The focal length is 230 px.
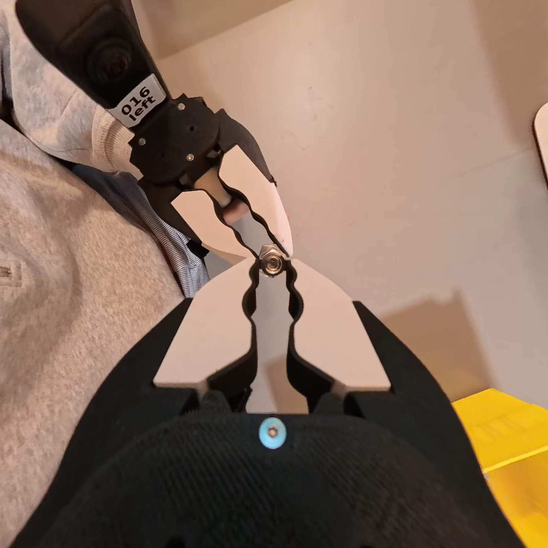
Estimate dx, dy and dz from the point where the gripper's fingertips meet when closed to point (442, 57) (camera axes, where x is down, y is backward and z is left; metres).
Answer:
(-0.284, -0.163, -0.227)

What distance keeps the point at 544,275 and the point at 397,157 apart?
0.26m

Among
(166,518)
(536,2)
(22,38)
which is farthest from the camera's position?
(536,2)

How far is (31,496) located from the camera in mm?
162

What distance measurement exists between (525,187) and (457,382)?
0.28 m

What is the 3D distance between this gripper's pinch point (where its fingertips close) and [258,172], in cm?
7.5

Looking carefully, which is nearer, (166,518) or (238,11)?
(166,518)

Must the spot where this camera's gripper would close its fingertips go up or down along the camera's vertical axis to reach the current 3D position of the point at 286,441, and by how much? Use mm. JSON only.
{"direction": "down", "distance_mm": 43}

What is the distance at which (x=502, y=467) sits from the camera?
1.056ft

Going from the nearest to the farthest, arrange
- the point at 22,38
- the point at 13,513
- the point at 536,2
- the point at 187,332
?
the point at 187,332 → the point at 13,513 → the point at 22,38 → the point at 536,2

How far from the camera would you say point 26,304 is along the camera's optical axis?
19.0cm

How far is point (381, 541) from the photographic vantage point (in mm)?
38

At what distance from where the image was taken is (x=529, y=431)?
23.5 centimetres

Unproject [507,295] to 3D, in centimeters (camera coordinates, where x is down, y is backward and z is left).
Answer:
(3.0, -31.7, -32.2)

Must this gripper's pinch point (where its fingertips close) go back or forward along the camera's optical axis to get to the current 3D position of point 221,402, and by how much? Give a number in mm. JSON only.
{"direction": "back", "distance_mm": 87}

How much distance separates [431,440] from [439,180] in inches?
14.25

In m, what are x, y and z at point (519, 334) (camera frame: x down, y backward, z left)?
(0.084, -0.318, -0.339)

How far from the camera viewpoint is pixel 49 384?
8.05 inches

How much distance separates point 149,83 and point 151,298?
220 millimetres

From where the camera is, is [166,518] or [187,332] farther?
[187,332]

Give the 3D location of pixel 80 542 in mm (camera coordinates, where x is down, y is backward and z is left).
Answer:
(43, -37, 31)

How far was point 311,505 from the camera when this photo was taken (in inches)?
1.61

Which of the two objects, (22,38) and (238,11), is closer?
(22,38)

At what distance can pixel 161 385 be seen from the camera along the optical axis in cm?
6.4

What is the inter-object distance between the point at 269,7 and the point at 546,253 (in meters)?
0.50

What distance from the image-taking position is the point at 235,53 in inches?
12.22

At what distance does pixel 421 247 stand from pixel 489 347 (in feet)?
0.55
